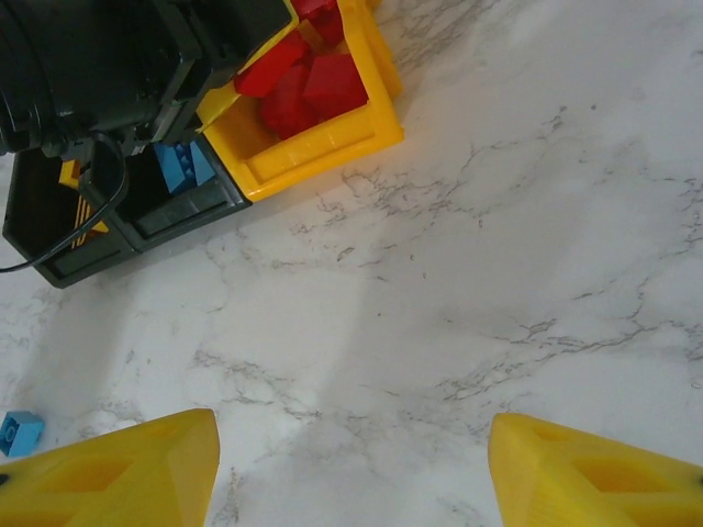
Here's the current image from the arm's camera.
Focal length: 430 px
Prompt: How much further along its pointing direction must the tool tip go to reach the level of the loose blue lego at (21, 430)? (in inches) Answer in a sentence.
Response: Depth-wise, along the approach, the loose blue lego at (21, 430) lies in front of the fingers by 8.7 inches.

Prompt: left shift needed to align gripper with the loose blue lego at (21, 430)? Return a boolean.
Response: True

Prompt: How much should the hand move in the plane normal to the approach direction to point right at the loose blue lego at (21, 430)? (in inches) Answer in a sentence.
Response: To center the loose blue lego at (21, 430) on the tool axis, the gripper moves 12.0 inches to the left and 9.0 inches down.

